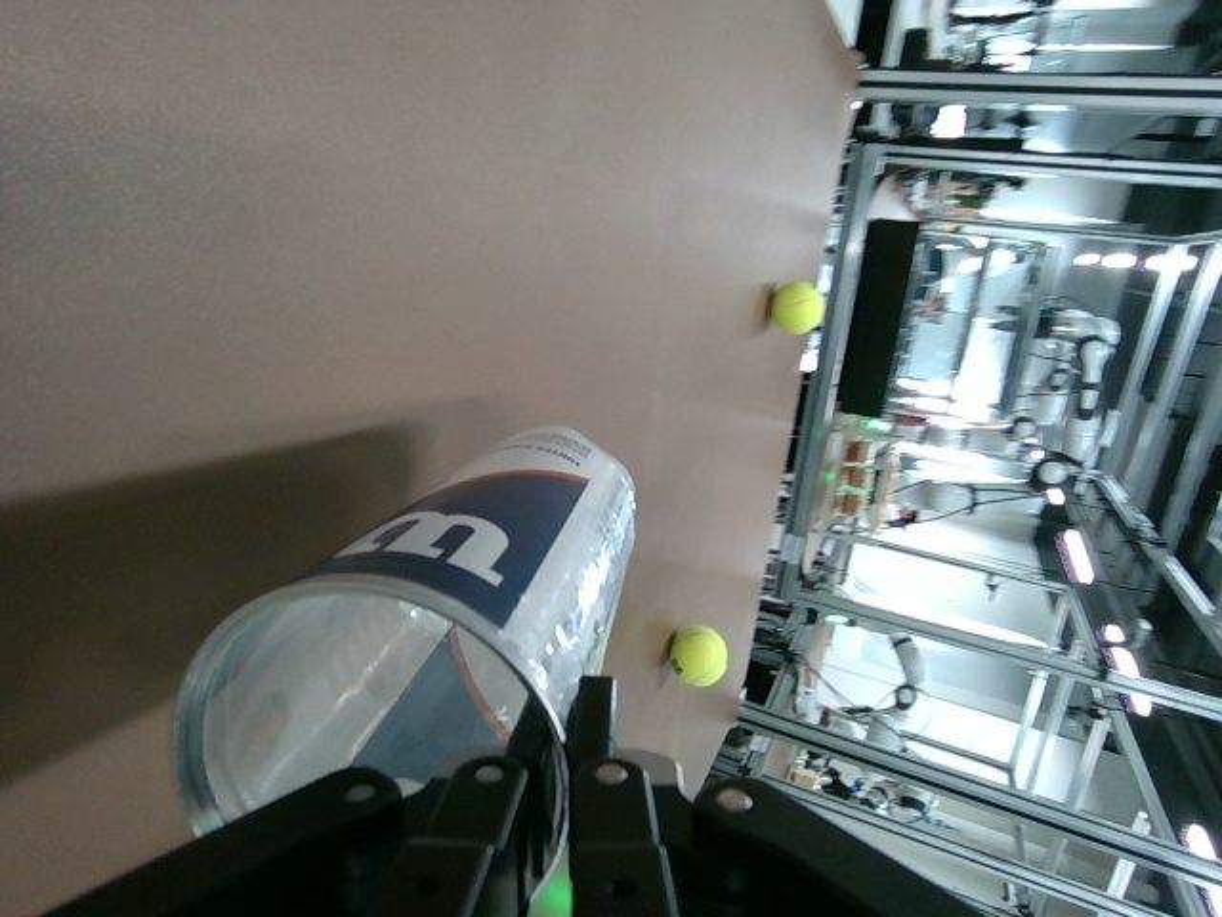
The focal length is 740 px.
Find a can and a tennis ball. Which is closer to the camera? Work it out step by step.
Can: pixel (478, 554), depth ≈ 16.1 cm
Tennis ball: pixel (799, 304), depth ≈ 94.7 cm
Compare the depths: 16.1 < 94.7
Closer: can
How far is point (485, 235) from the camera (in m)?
0.34
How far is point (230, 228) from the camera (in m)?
0.22
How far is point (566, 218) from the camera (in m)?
0.41
